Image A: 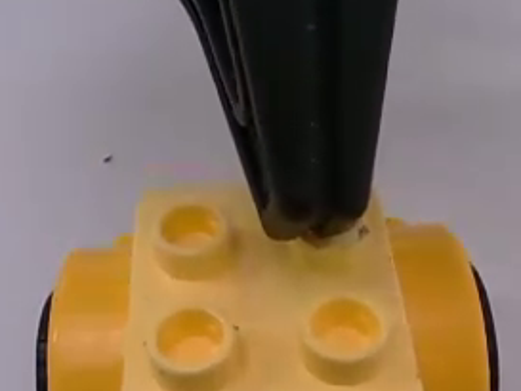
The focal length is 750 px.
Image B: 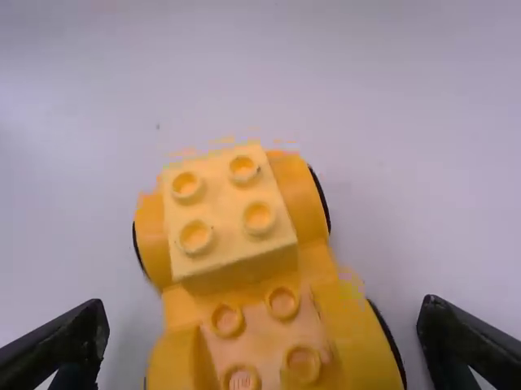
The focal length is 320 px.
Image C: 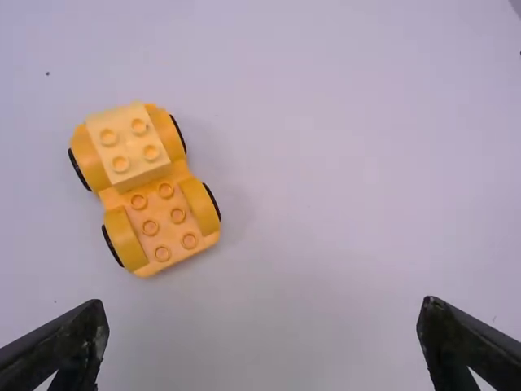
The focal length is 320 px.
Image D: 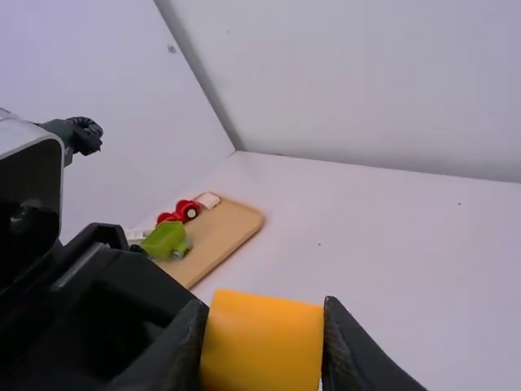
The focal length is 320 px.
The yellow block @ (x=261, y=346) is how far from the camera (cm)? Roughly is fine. 8 cm
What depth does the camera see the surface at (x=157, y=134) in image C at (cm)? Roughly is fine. 17 cm
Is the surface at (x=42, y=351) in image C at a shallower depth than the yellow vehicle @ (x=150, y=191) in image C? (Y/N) Y
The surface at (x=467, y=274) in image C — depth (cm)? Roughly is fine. 24 cm
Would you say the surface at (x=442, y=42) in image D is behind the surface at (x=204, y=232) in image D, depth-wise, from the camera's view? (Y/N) N
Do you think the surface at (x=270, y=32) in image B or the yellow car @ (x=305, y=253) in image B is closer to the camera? the yellow car @ (x=305, y=253) in image B
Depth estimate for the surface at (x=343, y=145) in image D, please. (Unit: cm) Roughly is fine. 59 cm
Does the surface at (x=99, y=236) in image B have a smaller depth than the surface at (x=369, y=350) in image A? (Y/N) N
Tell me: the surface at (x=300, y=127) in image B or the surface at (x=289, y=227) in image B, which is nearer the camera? the surface at (x=289, y=227) in image B
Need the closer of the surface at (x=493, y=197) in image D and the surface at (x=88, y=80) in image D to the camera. the surface at (x=493, y=197) in image D
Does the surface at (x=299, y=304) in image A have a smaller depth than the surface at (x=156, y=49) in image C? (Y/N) Y
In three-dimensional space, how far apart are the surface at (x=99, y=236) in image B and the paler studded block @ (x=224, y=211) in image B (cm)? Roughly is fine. 8 cm
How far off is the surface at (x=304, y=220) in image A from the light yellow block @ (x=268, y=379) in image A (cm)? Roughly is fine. 2 cm
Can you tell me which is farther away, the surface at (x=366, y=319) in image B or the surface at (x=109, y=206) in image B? the surface at (x=109, y=206) in image B
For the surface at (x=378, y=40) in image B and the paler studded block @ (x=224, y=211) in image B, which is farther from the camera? the surface at (x=378, y=40) in image B
